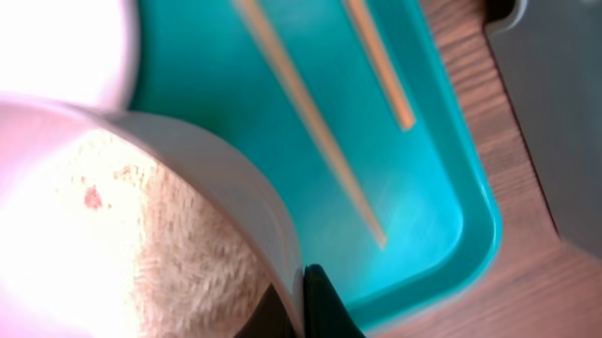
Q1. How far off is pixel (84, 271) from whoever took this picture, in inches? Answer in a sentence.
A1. From where the picture was taken, pixel (84, 271) is about 4.8 in away.

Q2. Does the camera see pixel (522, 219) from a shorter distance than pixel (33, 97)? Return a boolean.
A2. false

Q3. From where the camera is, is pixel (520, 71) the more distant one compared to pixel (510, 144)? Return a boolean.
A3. false

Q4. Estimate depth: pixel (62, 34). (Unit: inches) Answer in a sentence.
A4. Pixel (62, 34) has a depth from the camera of 5.7 in.

